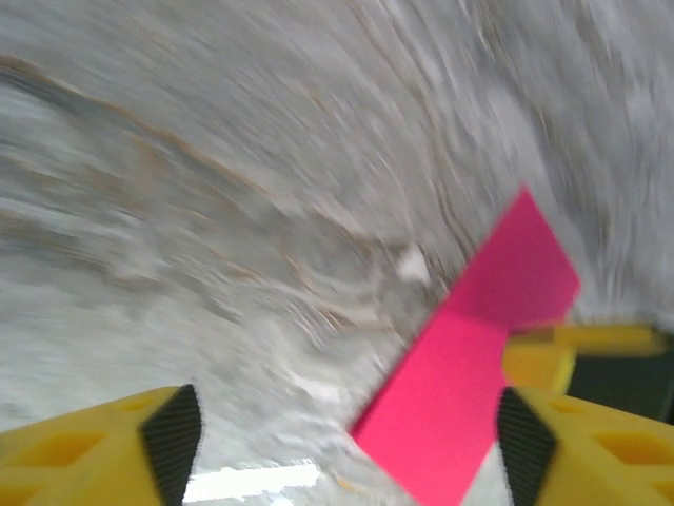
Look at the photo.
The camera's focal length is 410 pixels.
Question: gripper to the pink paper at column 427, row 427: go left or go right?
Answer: right

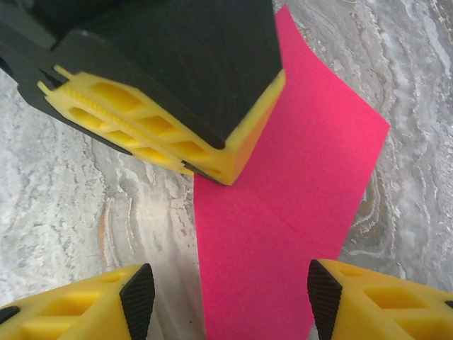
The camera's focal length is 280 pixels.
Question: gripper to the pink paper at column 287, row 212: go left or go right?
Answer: right

